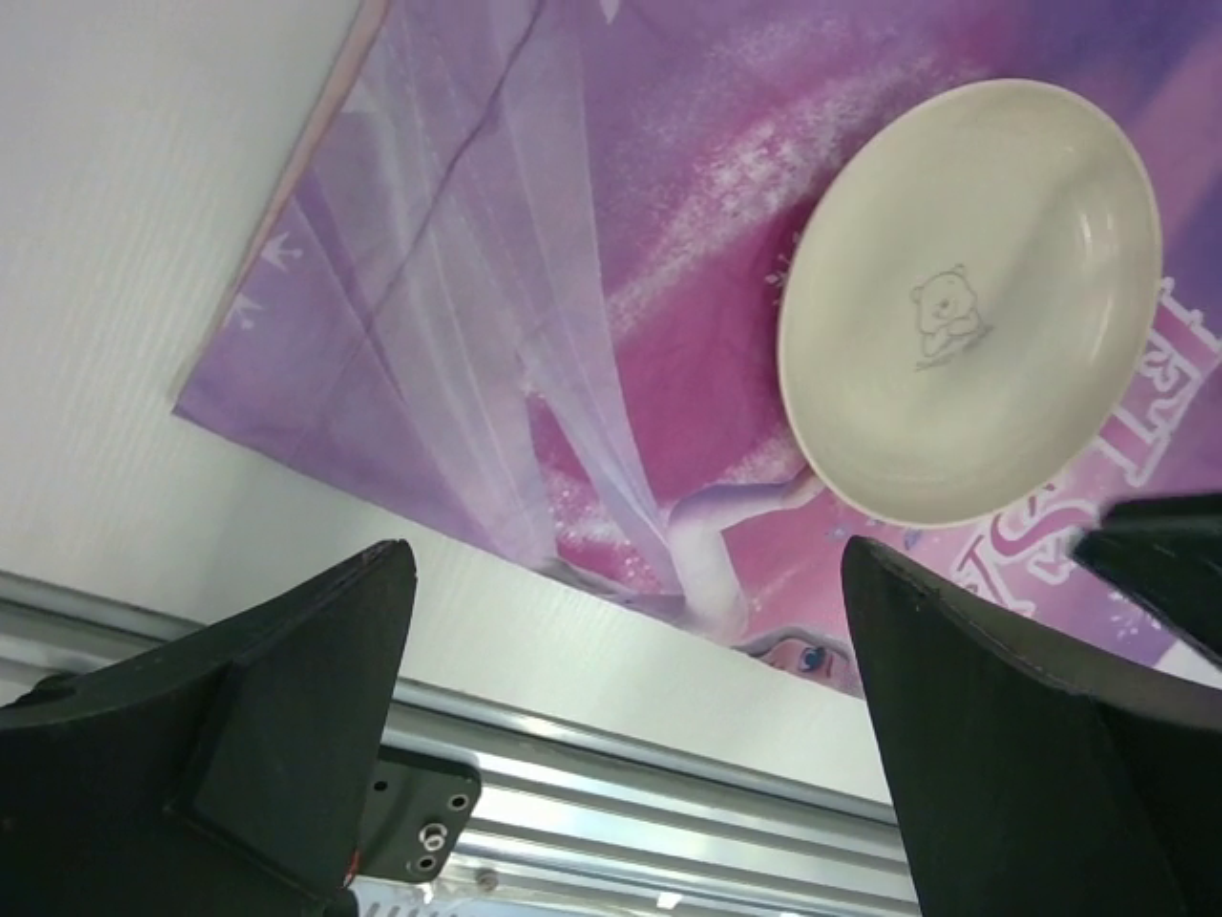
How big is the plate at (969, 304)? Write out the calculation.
True size: about 20.3 cm
Edges: (863, 511), (1072, 95)
Size in pixels = sqrt((1072 - 863)^2 + (511 - 95)^2) = 466 px
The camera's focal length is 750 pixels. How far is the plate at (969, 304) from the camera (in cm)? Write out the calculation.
Depth = focal length * true size / size in pixels = 750 * 20.3 / 466 = 32.7 cm
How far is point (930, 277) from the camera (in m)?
0.346
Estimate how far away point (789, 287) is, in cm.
32.6
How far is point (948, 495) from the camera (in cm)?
39.1
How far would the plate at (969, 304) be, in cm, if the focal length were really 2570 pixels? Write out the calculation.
Depth = focal length * true size / size in pixels = 2570 * 20.3 / 466 = 112.0 cm
